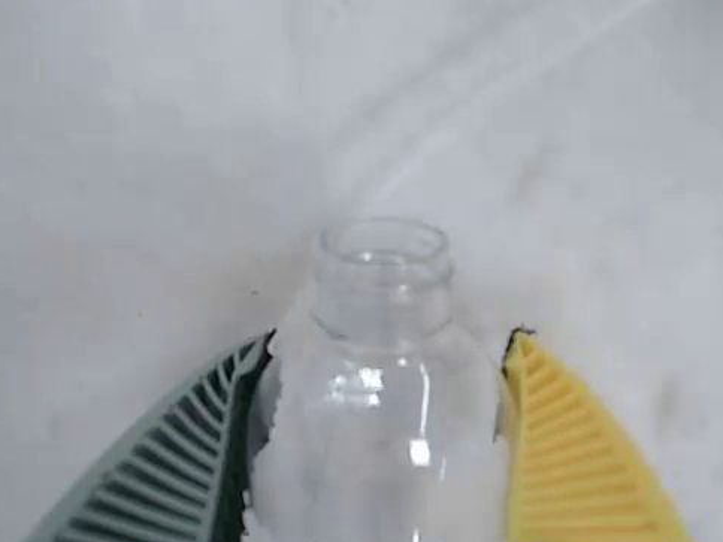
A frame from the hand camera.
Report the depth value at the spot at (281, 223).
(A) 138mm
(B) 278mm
A
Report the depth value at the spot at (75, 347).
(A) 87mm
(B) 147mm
B
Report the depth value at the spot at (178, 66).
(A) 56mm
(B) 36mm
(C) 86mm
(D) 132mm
D
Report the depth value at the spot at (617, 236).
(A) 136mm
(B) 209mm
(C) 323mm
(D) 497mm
A
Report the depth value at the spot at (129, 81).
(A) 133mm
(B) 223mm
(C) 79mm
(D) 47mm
A
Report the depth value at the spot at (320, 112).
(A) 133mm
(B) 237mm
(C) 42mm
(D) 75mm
A
